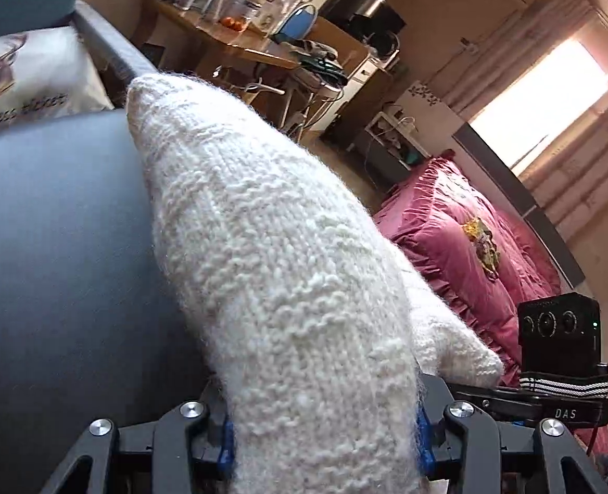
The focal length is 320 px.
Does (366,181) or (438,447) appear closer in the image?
(438,447)

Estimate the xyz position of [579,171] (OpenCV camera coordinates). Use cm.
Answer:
(242.5, -71.6, 200.4)

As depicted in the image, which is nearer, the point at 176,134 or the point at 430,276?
the point at 176,134

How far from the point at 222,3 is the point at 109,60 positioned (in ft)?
1.962

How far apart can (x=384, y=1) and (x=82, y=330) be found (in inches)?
100.62

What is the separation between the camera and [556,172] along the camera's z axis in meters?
2.114

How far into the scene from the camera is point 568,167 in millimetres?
2041

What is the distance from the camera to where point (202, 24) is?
2.654 feet

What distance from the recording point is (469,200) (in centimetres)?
149.9

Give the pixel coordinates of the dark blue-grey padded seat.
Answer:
[29, 261]

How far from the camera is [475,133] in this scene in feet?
7.436

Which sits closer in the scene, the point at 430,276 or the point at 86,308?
the point at 86,308

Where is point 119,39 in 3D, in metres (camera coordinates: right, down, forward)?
(-0.408, -0.452, 0.500)

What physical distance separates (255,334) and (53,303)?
202mm

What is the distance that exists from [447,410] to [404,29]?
2919 mm

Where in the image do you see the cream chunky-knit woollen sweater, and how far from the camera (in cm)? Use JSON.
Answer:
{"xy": [284, 292], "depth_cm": 8.2}

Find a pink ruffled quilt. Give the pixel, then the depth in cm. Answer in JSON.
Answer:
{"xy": [471, 251], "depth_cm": 87.3}

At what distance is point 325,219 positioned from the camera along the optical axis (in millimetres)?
93

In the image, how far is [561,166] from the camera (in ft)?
6.800

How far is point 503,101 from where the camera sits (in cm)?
208.3
